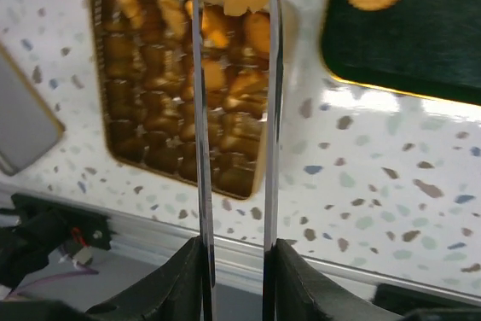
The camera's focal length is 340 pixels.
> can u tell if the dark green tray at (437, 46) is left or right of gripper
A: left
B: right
B
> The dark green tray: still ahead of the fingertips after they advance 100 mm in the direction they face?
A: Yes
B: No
A
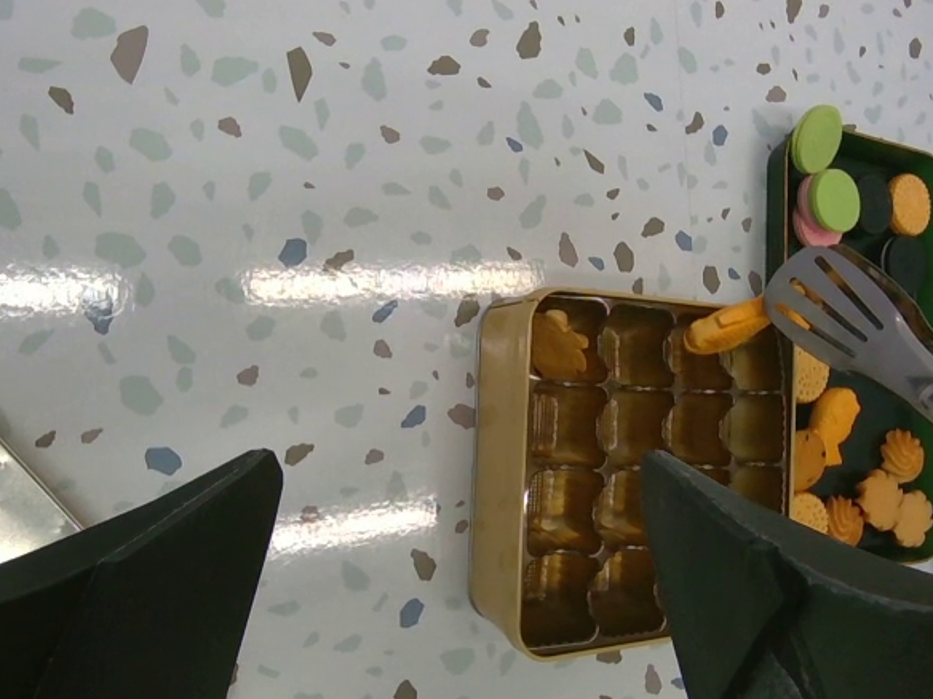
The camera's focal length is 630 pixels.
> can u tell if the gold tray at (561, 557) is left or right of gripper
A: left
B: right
B
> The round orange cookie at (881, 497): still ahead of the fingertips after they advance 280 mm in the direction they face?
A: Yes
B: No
B
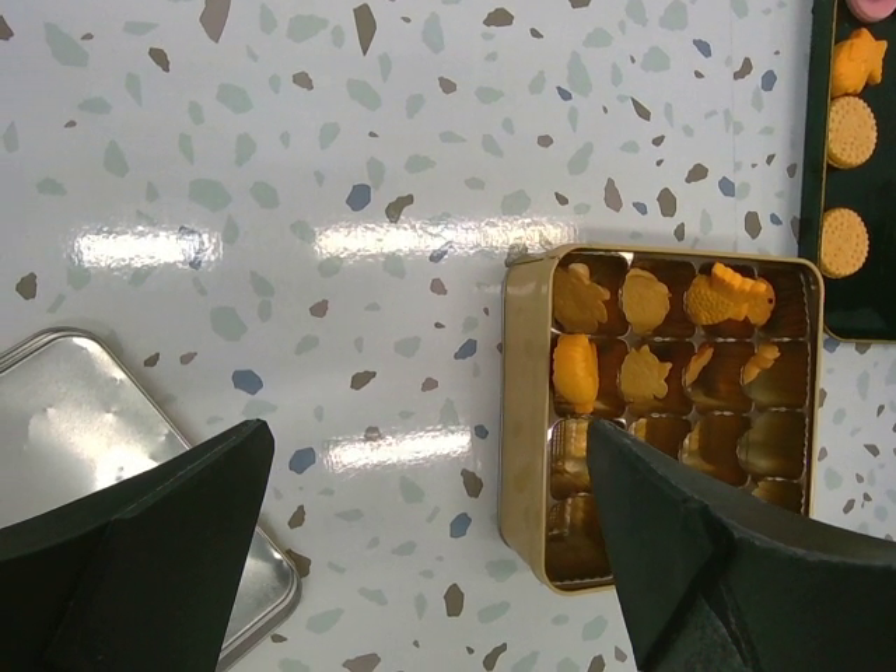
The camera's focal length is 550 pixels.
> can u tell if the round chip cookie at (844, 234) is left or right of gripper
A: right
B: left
A
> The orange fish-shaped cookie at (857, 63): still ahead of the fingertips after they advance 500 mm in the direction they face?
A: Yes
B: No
B
